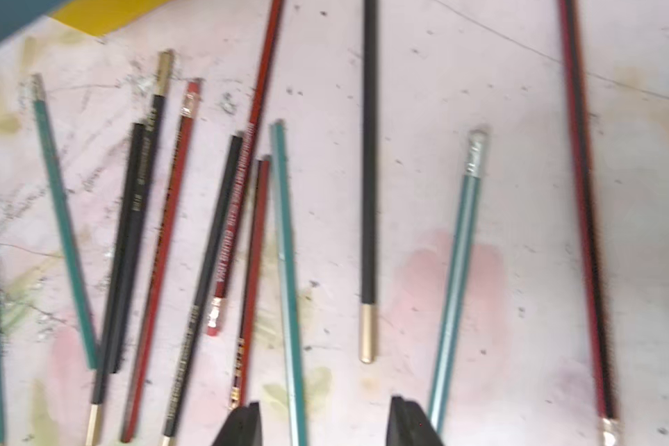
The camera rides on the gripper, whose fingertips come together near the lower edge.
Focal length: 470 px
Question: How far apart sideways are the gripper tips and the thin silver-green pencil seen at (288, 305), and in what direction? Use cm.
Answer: From here, 1.7 centimeters left.

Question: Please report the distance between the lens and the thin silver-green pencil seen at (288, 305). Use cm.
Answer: Roughly 23.3 centimeters.

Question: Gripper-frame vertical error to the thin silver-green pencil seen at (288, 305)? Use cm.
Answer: Go 7.5 centimeters down.

